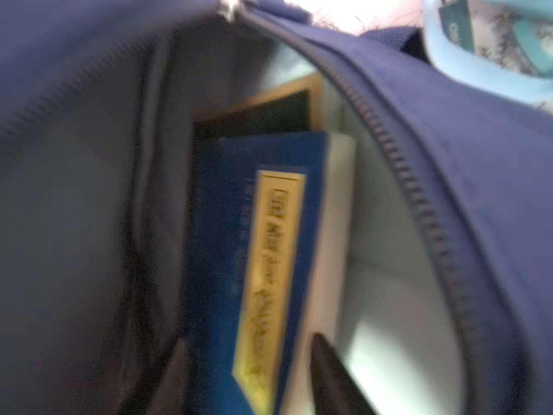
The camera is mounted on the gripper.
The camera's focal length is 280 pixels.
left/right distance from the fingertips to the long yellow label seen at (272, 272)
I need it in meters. I'd say 0.011 m to the right.
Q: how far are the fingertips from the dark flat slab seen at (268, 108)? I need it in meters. 0.097 m from the fingertips.
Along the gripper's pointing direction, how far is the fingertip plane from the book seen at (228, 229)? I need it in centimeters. It's 5.4 cm.
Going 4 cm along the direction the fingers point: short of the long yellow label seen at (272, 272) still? no
